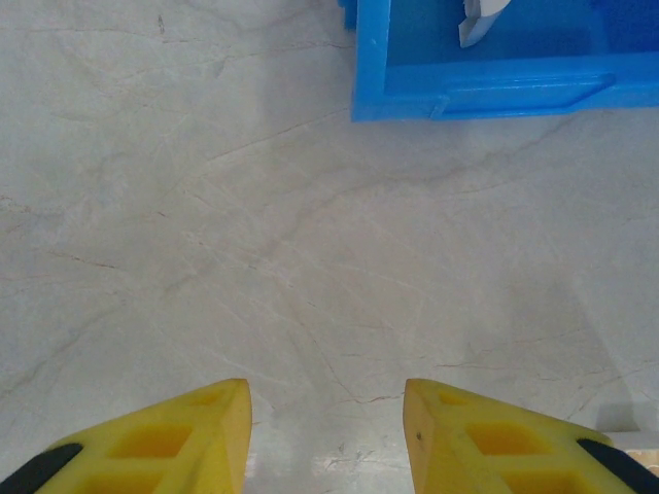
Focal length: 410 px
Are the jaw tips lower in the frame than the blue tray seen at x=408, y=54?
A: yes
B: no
A: yes
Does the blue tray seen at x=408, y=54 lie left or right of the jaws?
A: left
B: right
B: right
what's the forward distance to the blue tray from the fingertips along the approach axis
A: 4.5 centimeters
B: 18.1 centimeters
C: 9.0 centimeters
B: 18.1 centimeters
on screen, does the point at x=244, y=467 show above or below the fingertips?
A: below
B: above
A: below
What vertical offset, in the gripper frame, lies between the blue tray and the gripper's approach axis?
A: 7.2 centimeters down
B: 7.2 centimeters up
B: 7.2 centimeters up
